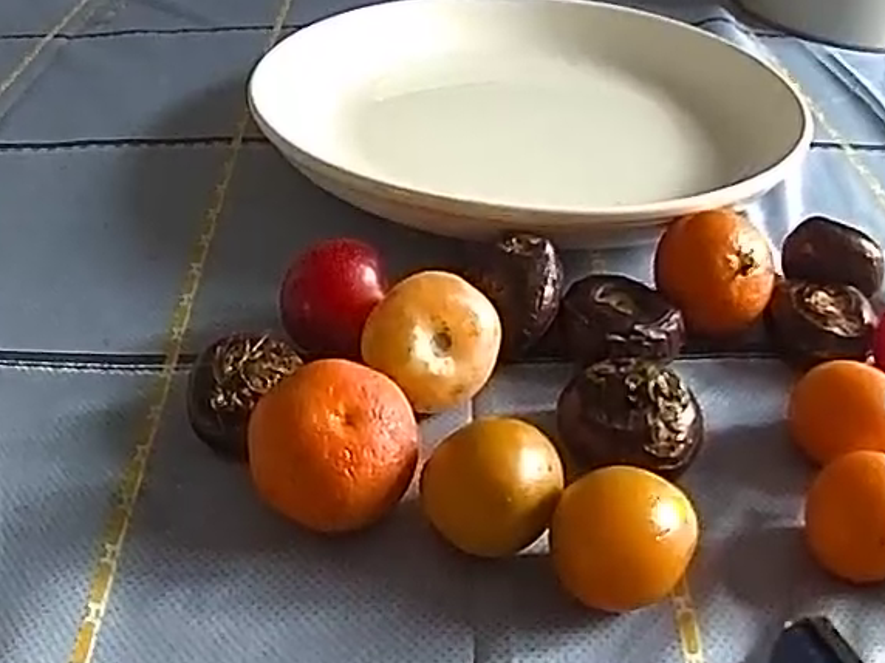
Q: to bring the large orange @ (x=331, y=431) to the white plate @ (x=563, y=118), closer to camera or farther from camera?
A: Farther
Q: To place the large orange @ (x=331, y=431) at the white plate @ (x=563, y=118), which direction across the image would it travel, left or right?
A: Right
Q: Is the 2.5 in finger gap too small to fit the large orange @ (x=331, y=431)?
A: No
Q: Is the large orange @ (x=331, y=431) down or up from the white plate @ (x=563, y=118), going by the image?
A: Down
